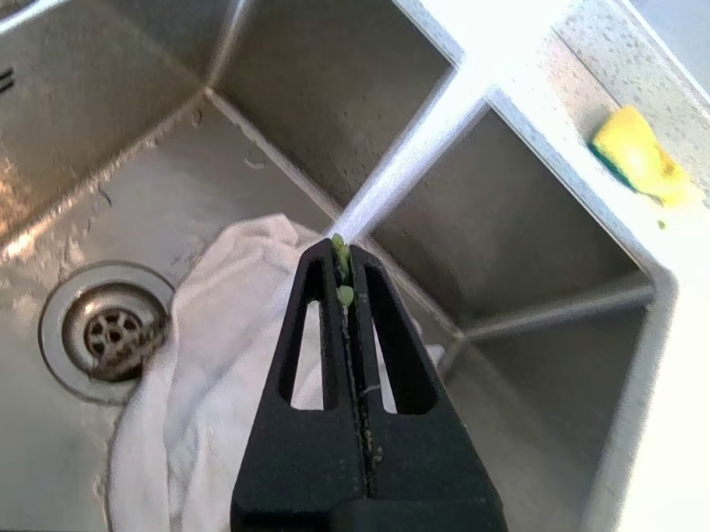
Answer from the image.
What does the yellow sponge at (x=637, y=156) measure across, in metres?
0.042 metres
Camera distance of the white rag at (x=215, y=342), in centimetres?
45.5 centimetres
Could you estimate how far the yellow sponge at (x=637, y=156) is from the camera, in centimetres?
39.4 centimetres
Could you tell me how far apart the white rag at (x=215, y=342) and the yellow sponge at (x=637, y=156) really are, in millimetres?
380 millimetres
